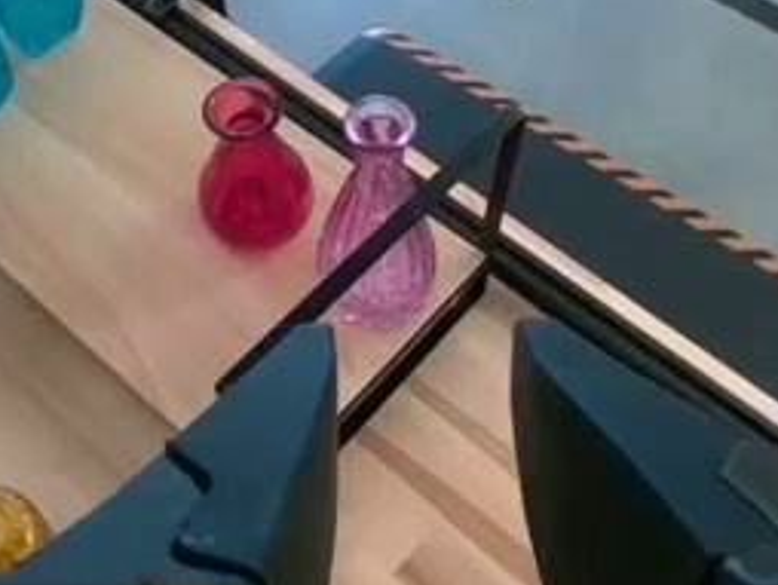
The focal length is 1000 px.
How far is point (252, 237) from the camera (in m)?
0.583
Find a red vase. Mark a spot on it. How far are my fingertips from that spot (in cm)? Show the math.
Where the fingertips would meet: at (432, 362), depth ≈ 10.9 cm
Red vase: at (255, 182), depth ≈ 56.3 cm
Forward = object depth - fingertip depth = 56.3 - 10.9 = 45.4 cm
Right of the fingertips ≈ -5.5 cm
Down from the fingertips ≈ -2.4 cm
Total distance = sqrt(forward^2 + right^2 + down^2) = sqrt(45.4^2 + (-5.5)^2 + (-2.4)^2) = 45.8 cm
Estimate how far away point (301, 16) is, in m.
2.013
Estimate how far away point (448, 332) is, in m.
0.616
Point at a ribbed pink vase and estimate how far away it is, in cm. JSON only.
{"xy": [384, 301], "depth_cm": 55.4}
